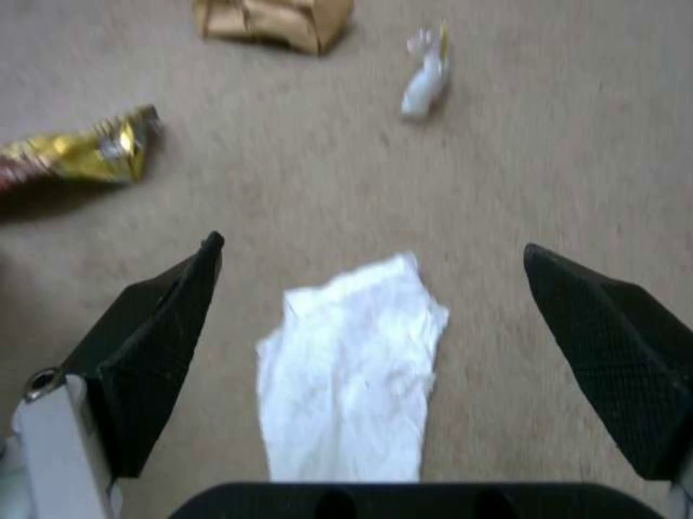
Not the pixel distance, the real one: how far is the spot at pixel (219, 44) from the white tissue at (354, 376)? Around 37.2 centimetres, point to point.
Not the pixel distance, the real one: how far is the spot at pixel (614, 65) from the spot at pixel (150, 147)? Around 51.4 centimetres, point to point.
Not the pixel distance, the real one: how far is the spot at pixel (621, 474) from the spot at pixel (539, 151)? Around 22.4 centimetres, point to point.
